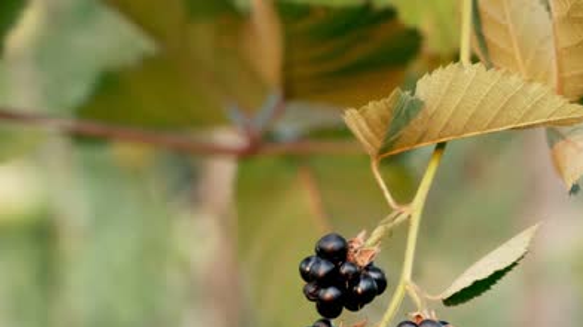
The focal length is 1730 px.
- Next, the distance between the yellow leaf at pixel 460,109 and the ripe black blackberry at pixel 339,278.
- 5.0 centimetres
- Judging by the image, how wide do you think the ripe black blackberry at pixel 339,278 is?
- 1.9 centimetres
